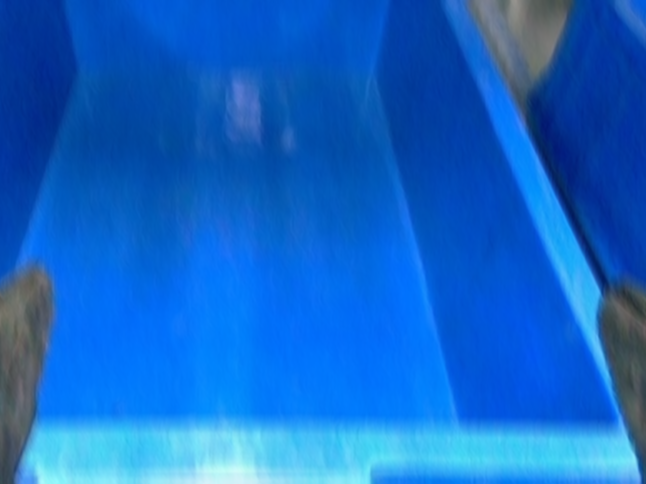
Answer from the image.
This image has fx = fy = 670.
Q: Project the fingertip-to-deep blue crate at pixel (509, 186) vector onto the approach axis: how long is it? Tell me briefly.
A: Still 23.2 cm.
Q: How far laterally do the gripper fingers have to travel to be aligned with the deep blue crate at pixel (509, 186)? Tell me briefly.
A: Best guess: 13.2 cm right.
